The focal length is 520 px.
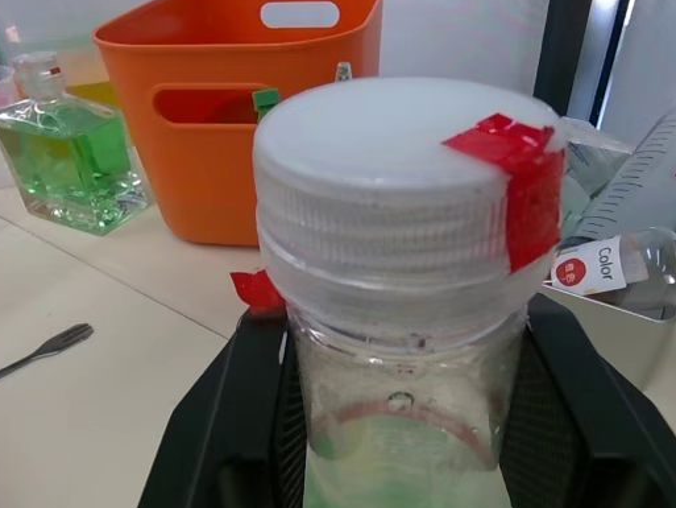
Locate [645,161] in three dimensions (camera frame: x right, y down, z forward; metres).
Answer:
(0.172, -0.052, 0.286)

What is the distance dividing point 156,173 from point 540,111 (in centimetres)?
31.7

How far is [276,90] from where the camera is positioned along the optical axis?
11.47 inches

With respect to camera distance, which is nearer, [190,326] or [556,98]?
[190,326]

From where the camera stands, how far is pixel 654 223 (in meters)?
0.280

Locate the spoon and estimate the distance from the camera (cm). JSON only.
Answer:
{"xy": [63, 341], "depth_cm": 31.4}

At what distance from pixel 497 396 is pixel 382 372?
1.8cm

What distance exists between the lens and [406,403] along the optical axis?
0.066 m

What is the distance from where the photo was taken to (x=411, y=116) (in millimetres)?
67

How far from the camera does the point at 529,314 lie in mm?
72

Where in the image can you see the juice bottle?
[401,475]

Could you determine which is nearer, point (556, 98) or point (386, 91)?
point (386, 91)

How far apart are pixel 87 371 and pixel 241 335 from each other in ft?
0.870

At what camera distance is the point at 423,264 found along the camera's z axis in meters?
0.055

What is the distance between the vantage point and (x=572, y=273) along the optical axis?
0.791 feet

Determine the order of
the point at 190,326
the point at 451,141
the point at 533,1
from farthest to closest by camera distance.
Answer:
the point at 533,1 → the point at 190,326 → the point at 451,141

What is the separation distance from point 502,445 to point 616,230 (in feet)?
0.800

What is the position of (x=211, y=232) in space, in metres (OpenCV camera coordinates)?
(-0.091, -0.015, 0.372)

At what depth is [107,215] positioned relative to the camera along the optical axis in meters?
0.412
